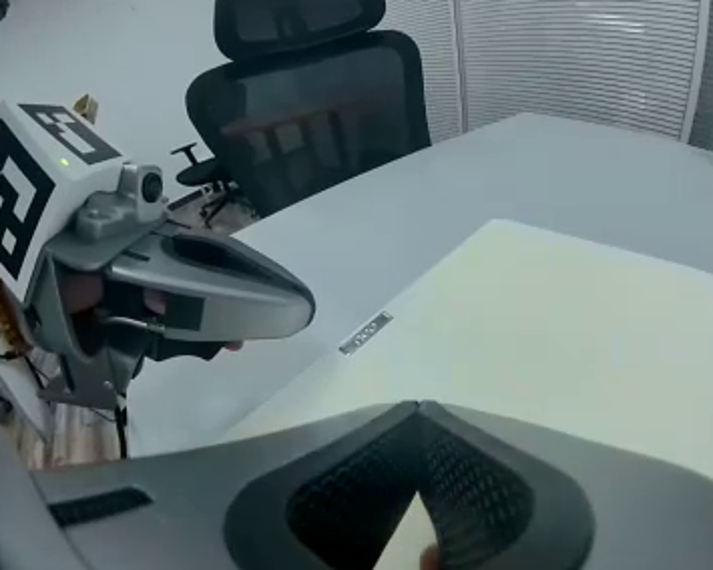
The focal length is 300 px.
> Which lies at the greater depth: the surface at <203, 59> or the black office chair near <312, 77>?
the surface at <203, 59>
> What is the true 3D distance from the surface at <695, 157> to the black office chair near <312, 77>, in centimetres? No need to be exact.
79 centimetres
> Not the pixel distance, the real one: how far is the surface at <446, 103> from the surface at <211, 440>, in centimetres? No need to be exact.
180 centimetres
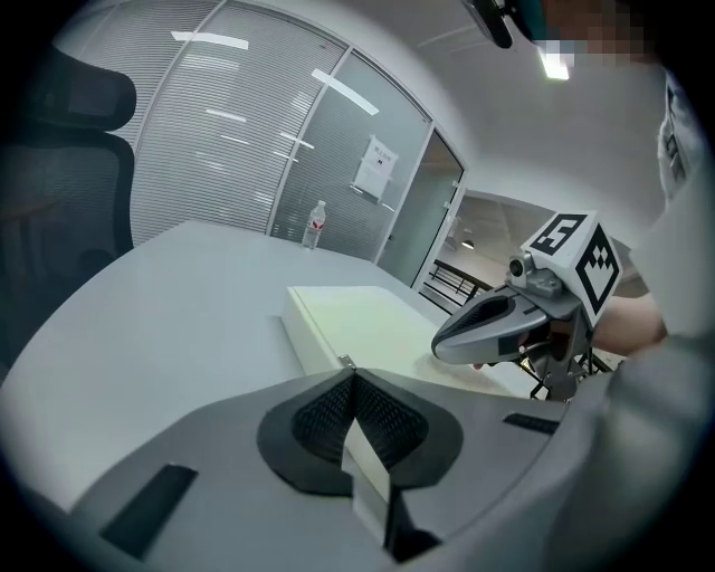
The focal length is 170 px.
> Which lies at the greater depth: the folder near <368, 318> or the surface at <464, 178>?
the surface at <464, 178>
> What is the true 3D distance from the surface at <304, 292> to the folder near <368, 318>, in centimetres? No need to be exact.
10 centimetres
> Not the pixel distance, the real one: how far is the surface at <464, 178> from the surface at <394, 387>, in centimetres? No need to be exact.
279 centimetres
